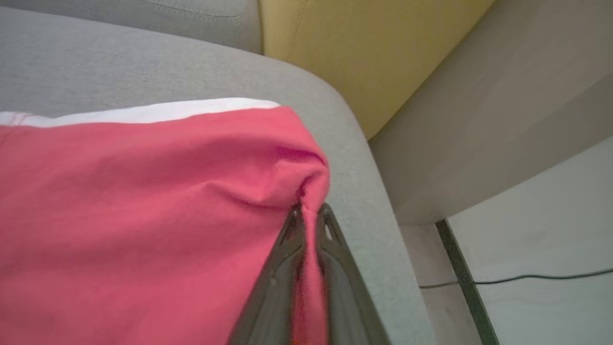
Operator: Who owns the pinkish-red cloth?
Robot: I can't tell who owns it from the photo.
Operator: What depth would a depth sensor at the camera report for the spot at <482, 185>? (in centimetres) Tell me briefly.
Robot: Roughly 51cm.
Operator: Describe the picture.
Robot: A dark gripper pinches the edge of a pinkish-red cloth with some white at its top, lying on a grey surface beside a yellow panel, with a thin dark cable off to the right.
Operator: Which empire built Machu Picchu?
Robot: The Inca Empire
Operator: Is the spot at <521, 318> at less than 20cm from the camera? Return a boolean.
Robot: false
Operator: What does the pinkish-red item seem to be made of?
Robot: Soft fabric
